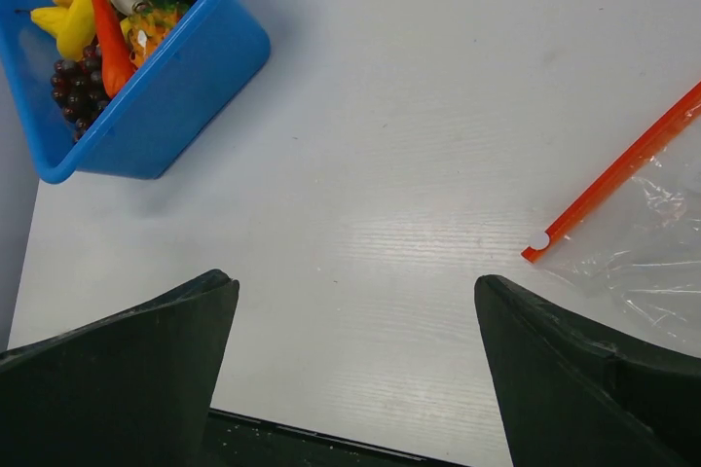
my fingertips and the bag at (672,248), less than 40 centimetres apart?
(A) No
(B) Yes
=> B
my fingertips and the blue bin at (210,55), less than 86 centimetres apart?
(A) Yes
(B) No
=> A
